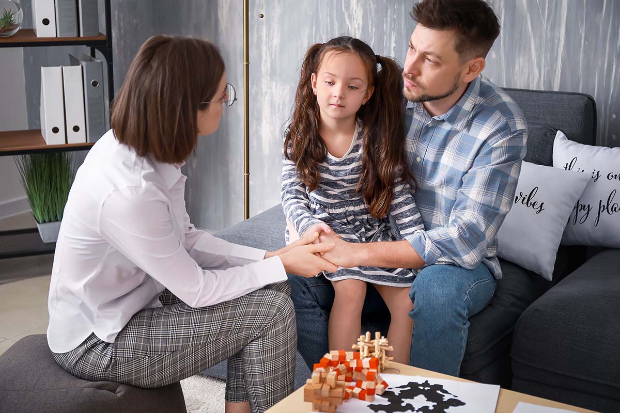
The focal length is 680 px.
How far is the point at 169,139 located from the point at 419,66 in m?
0.74

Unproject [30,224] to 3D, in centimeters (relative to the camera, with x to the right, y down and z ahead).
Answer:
(-145, 9, 354)

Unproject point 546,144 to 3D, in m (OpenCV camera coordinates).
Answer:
(0.77, -0.20, 2.23)

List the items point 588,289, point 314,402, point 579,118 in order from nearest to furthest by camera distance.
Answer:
point 314,402 → point 588,289 → point 579,118

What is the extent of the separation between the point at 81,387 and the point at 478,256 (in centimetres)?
99

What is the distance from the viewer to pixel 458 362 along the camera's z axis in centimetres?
167

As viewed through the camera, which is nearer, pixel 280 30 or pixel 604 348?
pixel 604 348

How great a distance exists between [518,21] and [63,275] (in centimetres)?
183

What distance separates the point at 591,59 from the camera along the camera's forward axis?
238 centimetres

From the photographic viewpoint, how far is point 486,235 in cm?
175

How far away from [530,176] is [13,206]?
2.71 metres

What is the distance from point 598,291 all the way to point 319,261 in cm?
76

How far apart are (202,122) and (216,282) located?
0.35 metres

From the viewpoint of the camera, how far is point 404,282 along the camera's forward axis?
182 cm

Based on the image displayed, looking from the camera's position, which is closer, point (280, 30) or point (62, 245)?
point (62, 245)

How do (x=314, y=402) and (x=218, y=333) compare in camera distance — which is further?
(x=218, y=333)

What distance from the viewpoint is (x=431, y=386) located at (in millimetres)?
1289

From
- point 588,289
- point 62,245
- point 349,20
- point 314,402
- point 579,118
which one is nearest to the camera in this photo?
point 314,402

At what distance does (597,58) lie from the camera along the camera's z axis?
2365mm

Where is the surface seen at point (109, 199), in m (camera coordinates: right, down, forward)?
(-0.40, -0.01, 1.37)

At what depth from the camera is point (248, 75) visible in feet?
8.91

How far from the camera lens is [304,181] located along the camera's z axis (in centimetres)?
192

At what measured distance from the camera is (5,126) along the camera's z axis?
3.46 metres
